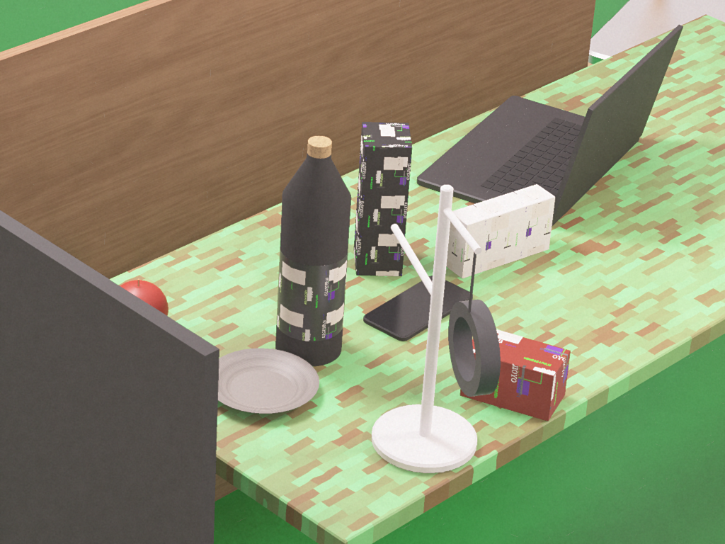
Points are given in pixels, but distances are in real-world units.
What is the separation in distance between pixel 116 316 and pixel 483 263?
0.896 meters

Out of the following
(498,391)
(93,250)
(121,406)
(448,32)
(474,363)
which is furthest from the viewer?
(448,32)

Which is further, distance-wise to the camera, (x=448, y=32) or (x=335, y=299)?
(x=448, y=32)

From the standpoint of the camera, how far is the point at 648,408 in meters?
4.243

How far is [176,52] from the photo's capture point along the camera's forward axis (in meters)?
3.382

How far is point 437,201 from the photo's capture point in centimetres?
333.6

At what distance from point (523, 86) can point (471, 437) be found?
4.558ft

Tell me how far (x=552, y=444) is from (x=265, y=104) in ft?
3.088

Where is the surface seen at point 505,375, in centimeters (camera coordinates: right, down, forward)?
(18.2, 13.2, 286.8)

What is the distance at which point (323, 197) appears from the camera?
9.275 feet

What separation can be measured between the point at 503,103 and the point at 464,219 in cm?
51.5

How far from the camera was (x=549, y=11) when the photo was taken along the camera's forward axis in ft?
13.271

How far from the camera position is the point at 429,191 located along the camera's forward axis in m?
3.360

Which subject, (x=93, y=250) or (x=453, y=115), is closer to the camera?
(x=93, y=250)

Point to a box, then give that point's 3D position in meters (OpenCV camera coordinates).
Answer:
[502,230], at (0.196, -0.058, 3.158)

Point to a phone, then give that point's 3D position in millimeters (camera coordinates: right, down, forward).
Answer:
[412, 310], at (68, 52, 3064)

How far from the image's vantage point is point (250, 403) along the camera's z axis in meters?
2.865

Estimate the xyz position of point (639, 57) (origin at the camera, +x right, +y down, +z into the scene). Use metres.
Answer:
(0.465, -0.360, 3.787)

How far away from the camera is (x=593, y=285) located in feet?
10.372
